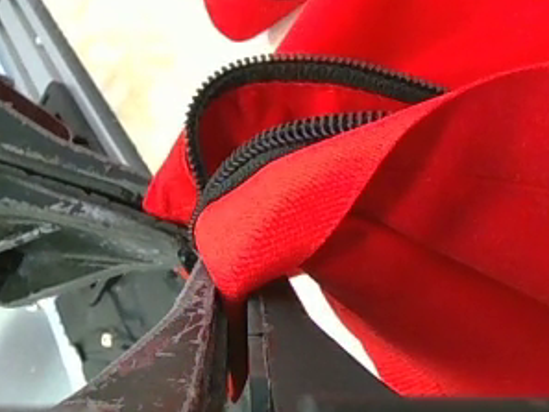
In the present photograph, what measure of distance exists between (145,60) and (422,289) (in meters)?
0.361

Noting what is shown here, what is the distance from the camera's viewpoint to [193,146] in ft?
0.527

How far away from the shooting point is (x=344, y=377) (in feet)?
0.285

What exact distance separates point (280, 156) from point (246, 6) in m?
0.229

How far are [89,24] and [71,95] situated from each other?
6.1 cm

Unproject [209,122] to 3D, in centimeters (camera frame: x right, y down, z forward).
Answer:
(-1.5, -1.9, 16.4)

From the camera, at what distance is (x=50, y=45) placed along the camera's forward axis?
0.604 meters

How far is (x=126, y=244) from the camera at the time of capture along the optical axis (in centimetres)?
17.1

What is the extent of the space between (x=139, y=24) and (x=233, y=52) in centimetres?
12.2

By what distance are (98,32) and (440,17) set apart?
0.389 meters

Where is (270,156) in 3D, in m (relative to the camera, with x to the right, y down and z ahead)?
(-0.001, -0.010, 0.142)

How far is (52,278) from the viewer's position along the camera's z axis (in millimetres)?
201

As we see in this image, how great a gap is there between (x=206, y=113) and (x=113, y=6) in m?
0.417

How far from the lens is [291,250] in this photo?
0.410ft

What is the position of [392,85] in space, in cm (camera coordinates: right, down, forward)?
(2.6, -2.7, 16.0)

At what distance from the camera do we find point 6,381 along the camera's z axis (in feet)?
1.793

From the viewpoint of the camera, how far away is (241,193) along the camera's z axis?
0.133 meters

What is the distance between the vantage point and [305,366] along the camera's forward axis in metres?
0.090
